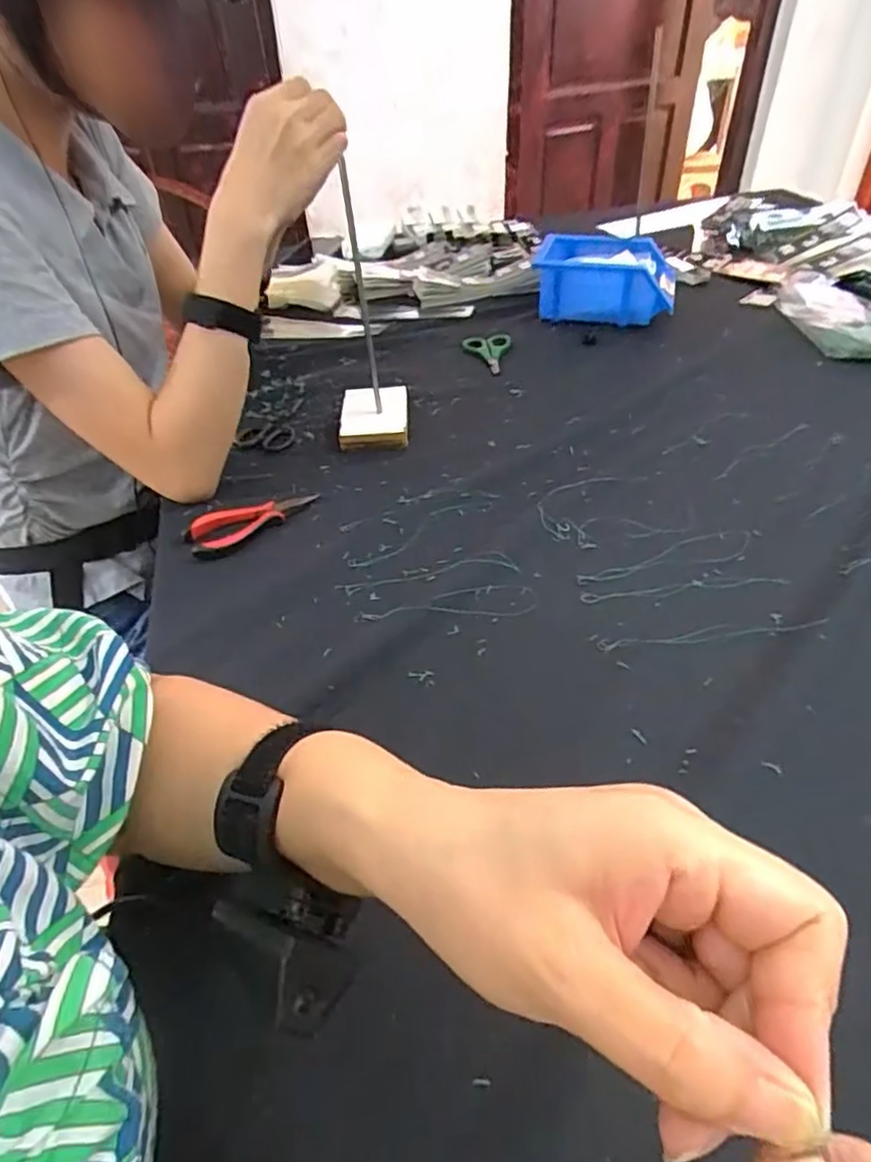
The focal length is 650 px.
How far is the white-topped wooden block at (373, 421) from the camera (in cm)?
70.2
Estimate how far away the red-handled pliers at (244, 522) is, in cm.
58.4
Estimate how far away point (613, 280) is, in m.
0.86
